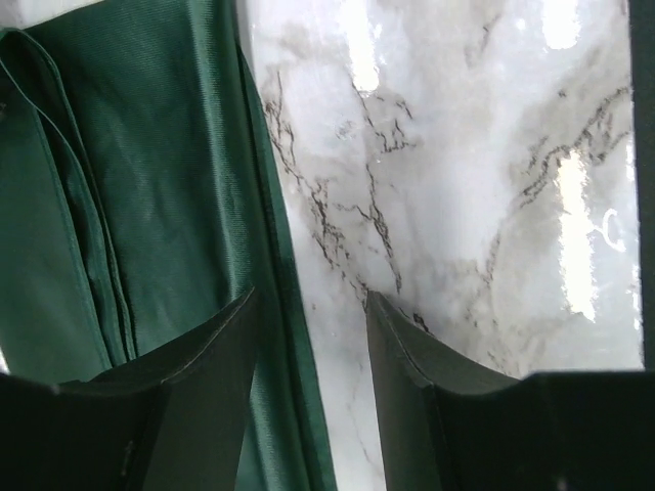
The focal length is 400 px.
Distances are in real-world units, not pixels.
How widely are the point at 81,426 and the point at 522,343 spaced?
135mm

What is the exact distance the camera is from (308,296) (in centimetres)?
16.1

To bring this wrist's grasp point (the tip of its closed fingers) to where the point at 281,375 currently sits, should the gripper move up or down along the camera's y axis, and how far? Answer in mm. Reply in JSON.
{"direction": "down", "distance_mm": 33}

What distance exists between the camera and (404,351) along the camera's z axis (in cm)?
8.9

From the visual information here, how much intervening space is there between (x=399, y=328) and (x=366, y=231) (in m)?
0.051

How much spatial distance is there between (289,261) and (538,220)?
0.090 m

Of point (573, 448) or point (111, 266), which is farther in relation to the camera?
point (111, 266)

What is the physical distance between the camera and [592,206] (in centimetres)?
12.4

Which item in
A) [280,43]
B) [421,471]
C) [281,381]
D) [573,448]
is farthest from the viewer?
[281,381]

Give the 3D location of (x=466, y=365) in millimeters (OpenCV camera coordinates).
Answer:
(27, 23, 79)

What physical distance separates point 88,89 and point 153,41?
38mm

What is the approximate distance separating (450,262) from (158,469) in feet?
0.356

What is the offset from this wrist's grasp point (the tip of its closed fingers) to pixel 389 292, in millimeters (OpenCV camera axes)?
(29, -3, 1)

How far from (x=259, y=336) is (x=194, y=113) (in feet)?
0.292

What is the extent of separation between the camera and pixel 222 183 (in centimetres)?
15.0

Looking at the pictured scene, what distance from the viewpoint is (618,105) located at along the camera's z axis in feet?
0.378

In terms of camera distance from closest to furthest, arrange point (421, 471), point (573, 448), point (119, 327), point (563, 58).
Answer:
point (573, 448), point (421, 471), point (563, 58), point (119, 327)

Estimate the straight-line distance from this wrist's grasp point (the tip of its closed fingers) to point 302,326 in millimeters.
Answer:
21

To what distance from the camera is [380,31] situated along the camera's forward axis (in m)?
0.129

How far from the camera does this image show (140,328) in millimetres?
189

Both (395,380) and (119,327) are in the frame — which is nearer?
(395,380)

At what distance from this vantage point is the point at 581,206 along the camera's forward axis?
124 mm

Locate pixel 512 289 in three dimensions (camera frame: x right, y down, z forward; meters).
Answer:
(0.062, 0.014, 0.137)

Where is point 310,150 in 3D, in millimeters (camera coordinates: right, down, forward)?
(-7, -36, 146)

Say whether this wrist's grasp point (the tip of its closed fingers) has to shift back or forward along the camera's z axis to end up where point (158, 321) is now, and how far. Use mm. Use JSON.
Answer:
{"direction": "forward", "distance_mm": 37}

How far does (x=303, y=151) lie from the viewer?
0.147 m
